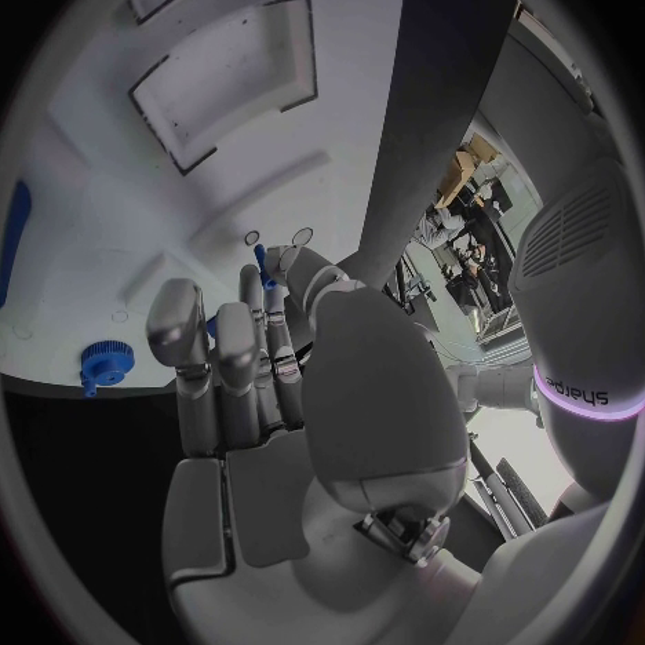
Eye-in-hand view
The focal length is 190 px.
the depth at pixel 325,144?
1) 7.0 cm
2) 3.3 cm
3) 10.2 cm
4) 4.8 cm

3) 10.2 cm

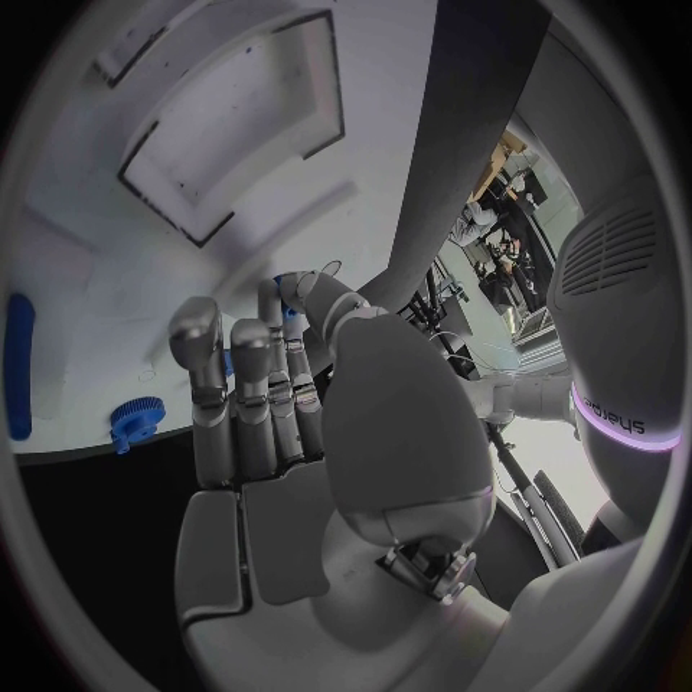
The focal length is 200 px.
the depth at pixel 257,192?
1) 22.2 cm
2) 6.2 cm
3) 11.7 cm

2) 6.2 cm

